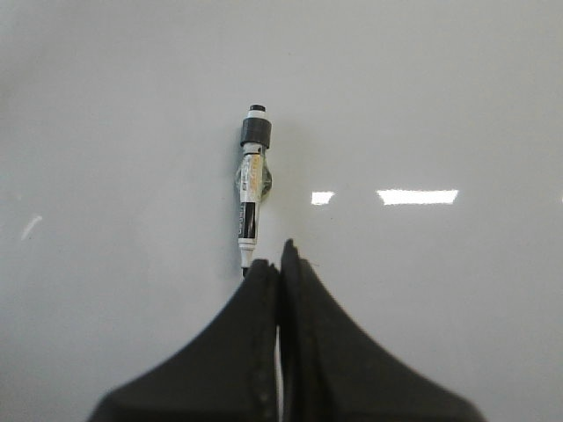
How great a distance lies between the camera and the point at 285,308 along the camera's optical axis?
4.41 inches

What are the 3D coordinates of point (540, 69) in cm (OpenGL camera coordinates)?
(22.1, 10.4, -37.2)

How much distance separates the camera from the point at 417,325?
0.35 m

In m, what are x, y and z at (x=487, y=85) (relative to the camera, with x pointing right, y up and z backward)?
(0.176, 0.090, -0.371)

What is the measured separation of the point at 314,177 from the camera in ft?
1.20

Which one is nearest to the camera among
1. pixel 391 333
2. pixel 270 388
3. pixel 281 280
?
pixel 270 388

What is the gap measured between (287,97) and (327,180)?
8.1cm

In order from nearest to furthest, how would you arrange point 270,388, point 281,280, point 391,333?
point 270,388 → point 281,280 → point 391,333

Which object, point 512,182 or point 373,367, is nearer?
point 373,367

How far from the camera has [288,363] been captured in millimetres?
100

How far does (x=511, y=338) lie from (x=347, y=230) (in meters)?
0.15

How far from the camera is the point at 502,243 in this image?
0.36 meters

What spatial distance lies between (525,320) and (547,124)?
0.536 ft

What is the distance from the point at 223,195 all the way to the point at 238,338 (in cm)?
28.9

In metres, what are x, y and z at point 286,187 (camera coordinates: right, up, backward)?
(0.003, 0.003, -0.364)

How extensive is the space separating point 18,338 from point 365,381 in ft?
1.24

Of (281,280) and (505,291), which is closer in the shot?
(281,280)

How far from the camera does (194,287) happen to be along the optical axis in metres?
0.36

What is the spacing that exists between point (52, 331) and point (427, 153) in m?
0.34

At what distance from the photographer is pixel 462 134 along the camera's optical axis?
0.37m

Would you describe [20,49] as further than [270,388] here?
Yes

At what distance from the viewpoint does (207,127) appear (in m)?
0.37

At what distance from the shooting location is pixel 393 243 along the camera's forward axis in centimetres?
35.8
